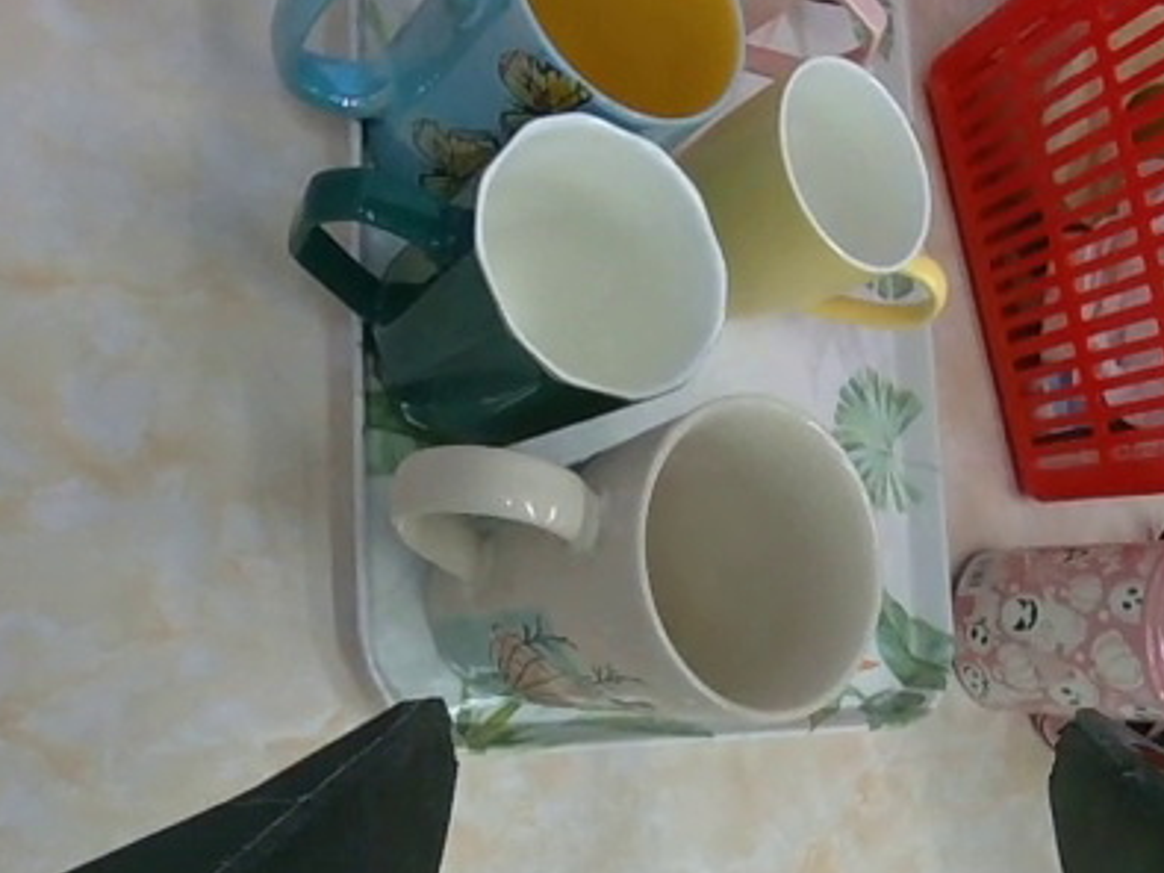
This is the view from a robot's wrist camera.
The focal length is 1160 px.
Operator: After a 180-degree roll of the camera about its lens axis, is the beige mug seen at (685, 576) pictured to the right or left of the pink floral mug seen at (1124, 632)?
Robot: right
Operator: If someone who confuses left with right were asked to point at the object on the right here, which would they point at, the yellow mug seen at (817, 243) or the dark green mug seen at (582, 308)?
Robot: the dark green mug
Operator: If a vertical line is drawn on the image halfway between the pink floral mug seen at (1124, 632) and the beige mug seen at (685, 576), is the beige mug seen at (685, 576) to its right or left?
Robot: left
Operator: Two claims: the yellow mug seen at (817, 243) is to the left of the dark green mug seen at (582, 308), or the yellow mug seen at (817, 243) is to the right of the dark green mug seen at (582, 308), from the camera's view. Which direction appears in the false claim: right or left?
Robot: left
